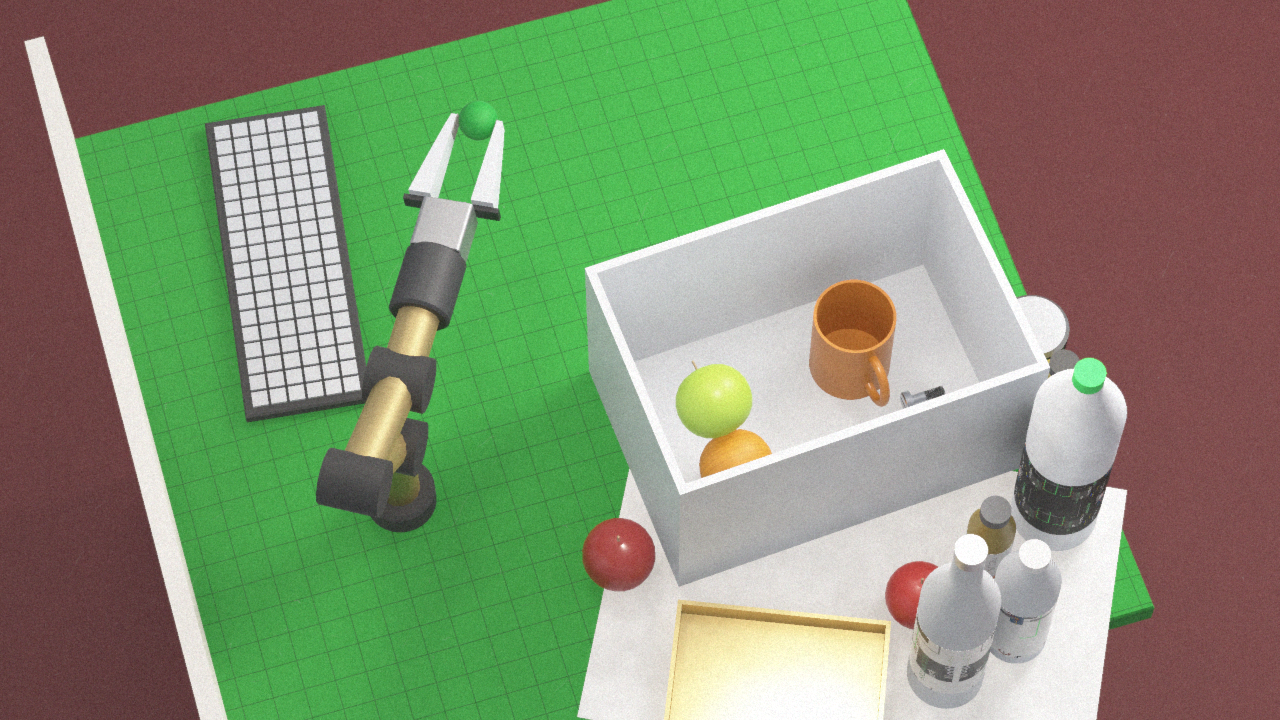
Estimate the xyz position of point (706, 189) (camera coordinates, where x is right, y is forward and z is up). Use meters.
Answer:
(0.071, 3.501, 0.182)

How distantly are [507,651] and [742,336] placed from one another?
42.3cm

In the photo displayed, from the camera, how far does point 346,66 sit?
14.955 ft

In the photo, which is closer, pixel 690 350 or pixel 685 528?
pixel 685 528

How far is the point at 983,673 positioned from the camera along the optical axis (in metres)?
3.20

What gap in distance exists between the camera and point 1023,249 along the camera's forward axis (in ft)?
14.51

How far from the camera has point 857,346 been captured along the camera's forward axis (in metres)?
3.40

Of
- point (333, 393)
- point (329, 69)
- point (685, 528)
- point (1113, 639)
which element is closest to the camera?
point (685, 528)

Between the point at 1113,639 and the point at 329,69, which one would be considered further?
the point at 329,69

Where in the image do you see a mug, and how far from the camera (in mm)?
[853,341], 3408 mm

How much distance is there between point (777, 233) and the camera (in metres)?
3.27

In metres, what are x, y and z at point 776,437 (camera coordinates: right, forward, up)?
(0.140, 3.363, -0.079)

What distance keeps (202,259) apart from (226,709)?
508 mm

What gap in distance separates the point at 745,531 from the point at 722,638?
115 mm

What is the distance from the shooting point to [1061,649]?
3258mm

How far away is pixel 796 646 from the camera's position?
3.26 m

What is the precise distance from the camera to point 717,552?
3250 millimetres

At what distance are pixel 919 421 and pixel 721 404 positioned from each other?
209mm
